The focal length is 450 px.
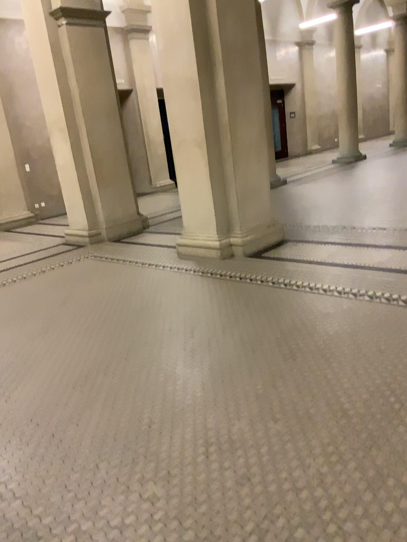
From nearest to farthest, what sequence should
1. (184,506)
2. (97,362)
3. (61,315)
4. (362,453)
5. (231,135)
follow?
(184,506), (362,453), (97,362), (61,315), (231,135)

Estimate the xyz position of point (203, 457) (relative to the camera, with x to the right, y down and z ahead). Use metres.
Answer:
(0.00, 0.84, 1.97)

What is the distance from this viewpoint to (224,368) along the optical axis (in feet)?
8.83

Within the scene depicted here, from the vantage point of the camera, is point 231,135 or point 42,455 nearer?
point 42,455

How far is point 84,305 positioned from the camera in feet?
13.5

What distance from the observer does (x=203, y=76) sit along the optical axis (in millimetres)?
4734

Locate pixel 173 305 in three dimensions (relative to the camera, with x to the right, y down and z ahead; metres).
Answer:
(-0.24, 0.34, 3.83)

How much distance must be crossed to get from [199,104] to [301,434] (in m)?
3.72

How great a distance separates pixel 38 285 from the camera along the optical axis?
4898 millimetres

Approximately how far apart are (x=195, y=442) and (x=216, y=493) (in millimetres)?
328

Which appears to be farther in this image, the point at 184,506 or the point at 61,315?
the point at 61,315

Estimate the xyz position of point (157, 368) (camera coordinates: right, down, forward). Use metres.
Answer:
(-0.28, 0.65, 2.80)

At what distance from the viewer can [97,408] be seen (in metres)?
2.46

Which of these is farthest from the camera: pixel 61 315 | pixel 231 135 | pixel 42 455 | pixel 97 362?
pixel 231 135

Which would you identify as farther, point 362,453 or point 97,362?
point 97,362

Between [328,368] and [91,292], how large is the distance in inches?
104

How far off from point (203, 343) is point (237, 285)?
3.86ft

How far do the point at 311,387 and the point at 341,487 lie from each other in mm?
690

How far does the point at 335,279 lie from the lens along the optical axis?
3900mm

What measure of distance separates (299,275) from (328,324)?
1111 mm

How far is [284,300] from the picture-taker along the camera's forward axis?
11.9 feet

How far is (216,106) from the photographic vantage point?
15.7ft

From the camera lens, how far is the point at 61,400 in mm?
2594
